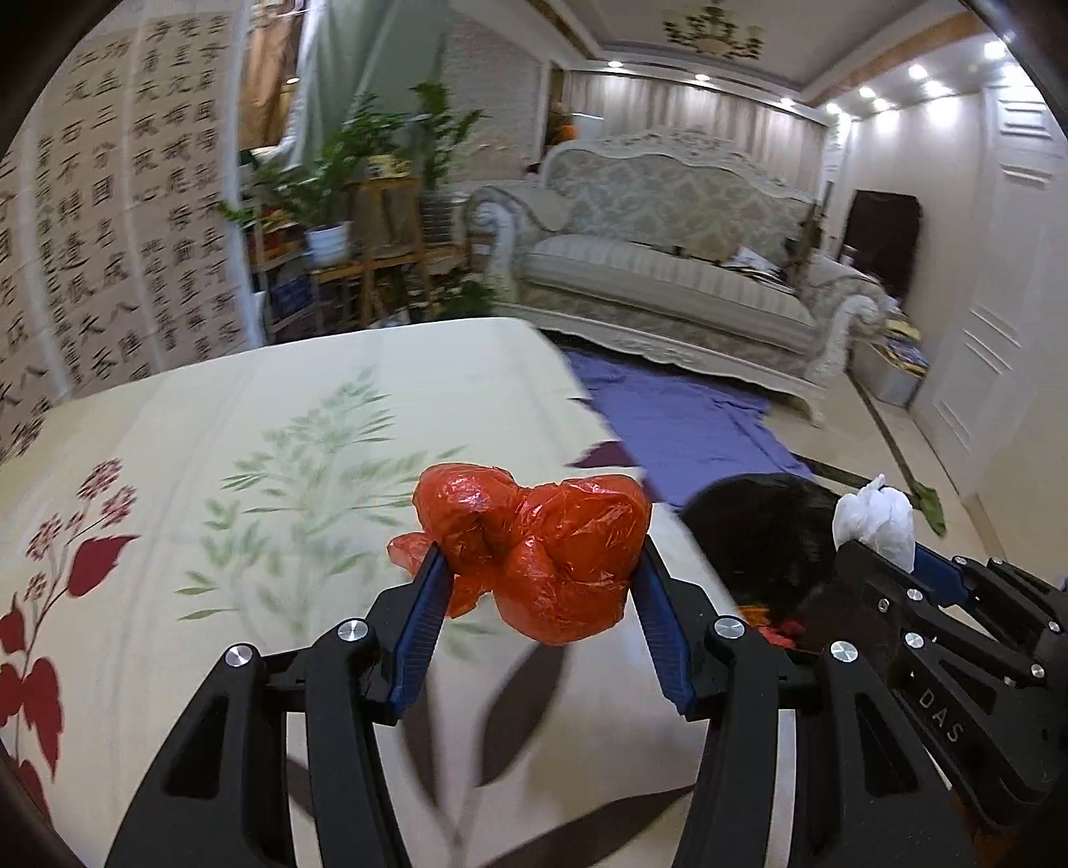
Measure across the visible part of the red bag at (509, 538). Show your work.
Physical size ≈ 6.4 cm
Edges: (416, 513), (633, 573)
Size in the image = √((633 − 416)² + (573 − 513)²) = 225 px
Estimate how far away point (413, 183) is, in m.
1.125
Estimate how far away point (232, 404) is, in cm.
29.0
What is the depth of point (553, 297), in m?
1.656
